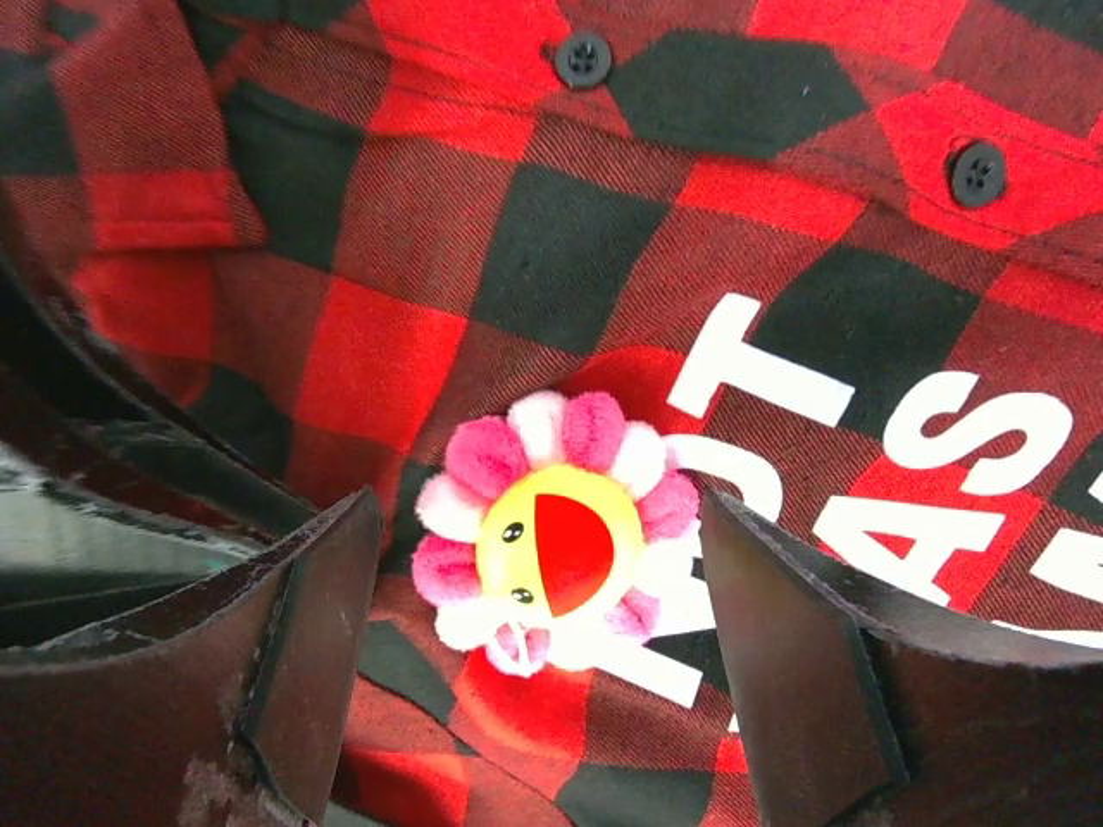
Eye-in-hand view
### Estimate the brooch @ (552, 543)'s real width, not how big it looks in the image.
Approximately 66 millimeters

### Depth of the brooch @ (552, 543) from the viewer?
Approximately 159 millimeters

